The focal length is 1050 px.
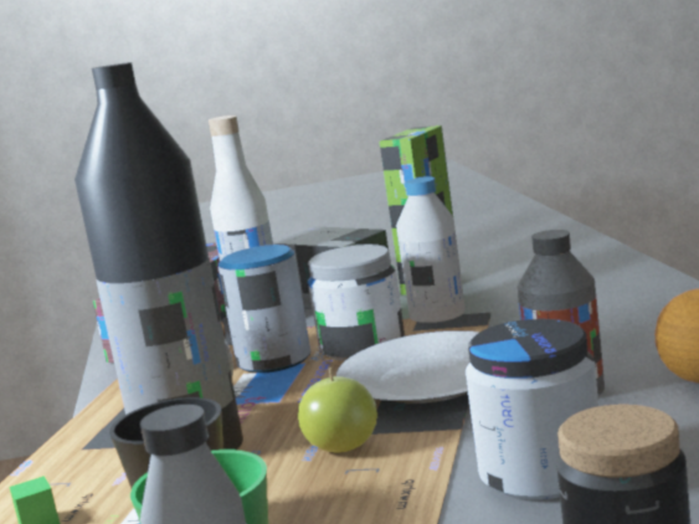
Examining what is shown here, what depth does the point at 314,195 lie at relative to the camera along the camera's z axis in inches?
75.31

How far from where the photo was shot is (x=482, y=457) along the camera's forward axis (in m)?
0.710

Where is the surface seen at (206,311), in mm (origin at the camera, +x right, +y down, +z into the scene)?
(-110, 38, 810)

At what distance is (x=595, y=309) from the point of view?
0.833 metres

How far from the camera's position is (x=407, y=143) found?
1.147 meters

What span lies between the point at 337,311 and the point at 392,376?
0.303 feet

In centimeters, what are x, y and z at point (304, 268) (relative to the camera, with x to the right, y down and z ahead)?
(-5.1, 0.8, 119.5)

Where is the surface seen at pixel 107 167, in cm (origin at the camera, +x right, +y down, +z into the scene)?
(-17.5, -6.9, 76.6)

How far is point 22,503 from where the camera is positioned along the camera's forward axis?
743 mm

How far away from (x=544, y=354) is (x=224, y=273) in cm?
41.3

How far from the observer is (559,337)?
69.4 centimetres

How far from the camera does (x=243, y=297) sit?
3.249 feet

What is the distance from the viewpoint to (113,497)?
0.792 m

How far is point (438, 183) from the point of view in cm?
120.8
